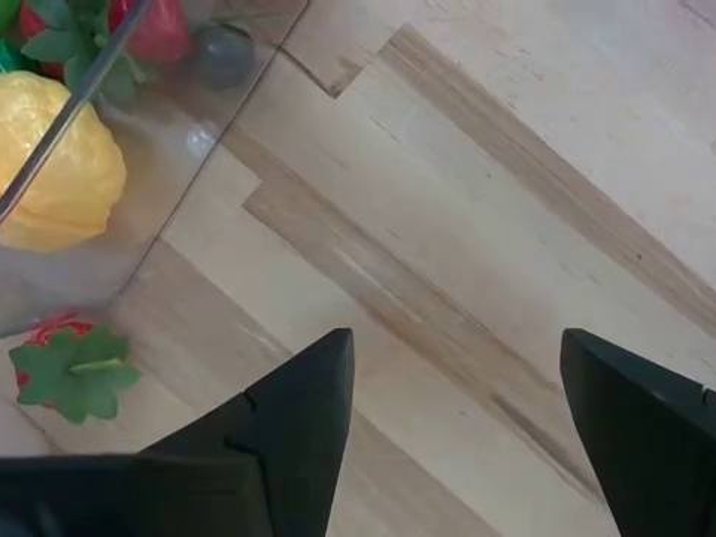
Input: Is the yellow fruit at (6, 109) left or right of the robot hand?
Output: left
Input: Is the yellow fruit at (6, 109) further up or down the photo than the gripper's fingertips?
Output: up
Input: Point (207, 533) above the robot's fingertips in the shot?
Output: no
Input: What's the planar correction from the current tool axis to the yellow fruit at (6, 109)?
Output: 0.14 metres to the left, 0.05 metres up
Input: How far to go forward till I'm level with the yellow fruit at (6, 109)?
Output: 0.06 metres
